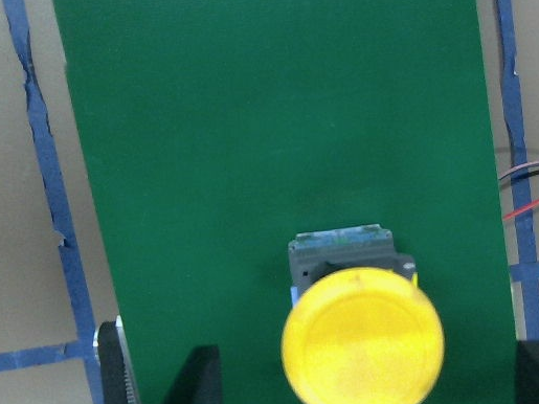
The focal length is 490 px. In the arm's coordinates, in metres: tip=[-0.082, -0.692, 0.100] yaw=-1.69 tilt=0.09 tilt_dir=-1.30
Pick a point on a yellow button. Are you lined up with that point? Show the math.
Yellow button: pixel (362, 341)
Where the gripper would land: (364, 354)
Gap right in the image ~ -0.002 m
Gap up in the image ~ 0.011 m
Image right, in the arm's axes = (cos(yaw), sin(yaw)) = (cos(-1.69), sin(-1.69)) = (-0.119, -0.993)
Image up, in the arm's axes = (-sin(yaw), cos(yaw)) = (0.993, -0.119)
Move = gap right * image right + gap up * image up = -0.002 * (-0.119, -0.993) + 0.011 * (0.993, -0.119) = (0.011, 0.001) m
Target = tip + move = (-0.082, -0.692) + (0.011, 0.001) = (-0.071, -0.691) m
Distance to move = sqrt(0.011**2 + 0.001**2) = 0.011 m
Lined up (within 0.02 m)? 0.011 < 0.02, so yes
